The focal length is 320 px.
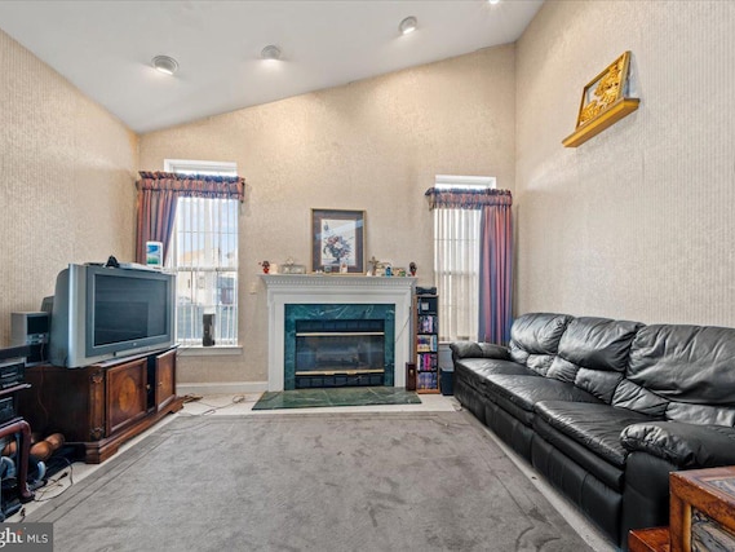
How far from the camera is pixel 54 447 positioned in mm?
2201

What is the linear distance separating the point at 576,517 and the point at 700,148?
7.78 feet

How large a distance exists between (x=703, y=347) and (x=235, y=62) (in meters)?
4.33

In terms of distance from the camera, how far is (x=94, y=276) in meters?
2.44

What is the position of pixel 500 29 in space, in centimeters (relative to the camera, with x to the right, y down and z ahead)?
(166, -305, 394)

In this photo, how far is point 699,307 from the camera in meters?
2.01

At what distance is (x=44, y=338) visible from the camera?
239 centimetres

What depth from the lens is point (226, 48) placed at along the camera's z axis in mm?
3037

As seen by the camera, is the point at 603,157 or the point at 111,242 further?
the point at 111,242

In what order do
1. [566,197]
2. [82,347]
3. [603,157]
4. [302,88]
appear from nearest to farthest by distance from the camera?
[82,347]
[603,157]
[566,197]
[302,88]

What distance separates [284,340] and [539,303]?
10.1 ft

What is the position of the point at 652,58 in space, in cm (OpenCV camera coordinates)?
(214, -162, 234)

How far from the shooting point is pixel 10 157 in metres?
2.41

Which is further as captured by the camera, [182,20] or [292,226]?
[292,226]

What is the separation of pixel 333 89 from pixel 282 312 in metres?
2.90

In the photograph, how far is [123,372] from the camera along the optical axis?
261 centimetres

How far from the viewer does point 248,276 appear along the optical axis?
402 centimetres

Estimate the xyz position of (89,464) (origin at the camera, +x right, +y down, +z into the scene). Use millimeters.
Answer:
(-1929, 1316, 2314)

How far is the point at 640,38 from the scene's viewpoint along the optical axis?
245 cm

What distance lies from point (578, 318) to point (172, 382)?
12.9 ft

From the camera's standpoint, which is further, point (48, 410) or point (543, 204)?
point (543, 204)

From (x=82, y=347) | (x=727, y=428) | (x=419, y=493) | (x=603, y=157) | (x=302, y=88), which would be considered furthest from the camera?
(x=302, y=88)

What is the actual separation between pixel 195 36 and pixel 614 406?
4328 millimetres
